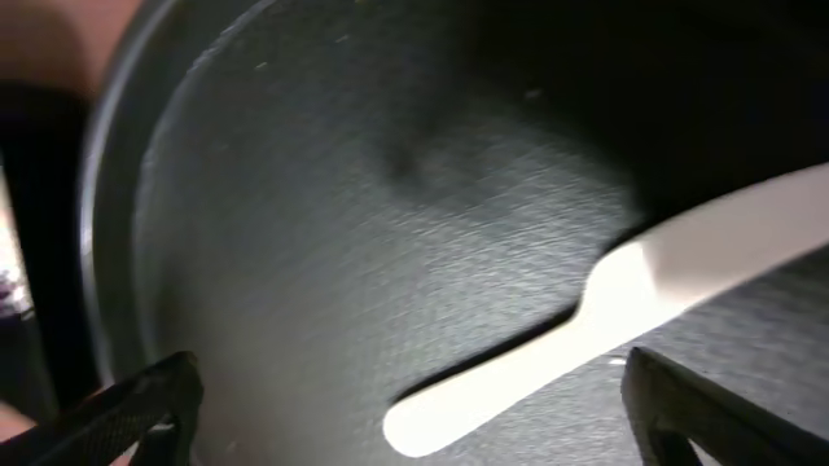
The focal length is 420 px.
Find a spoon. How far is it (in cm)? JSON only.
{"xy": [584, 322], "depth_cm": 12.9}
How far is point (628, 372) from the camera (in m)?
0.092
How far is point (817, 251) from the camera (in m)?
0.100
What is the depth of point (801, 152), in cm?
9.7
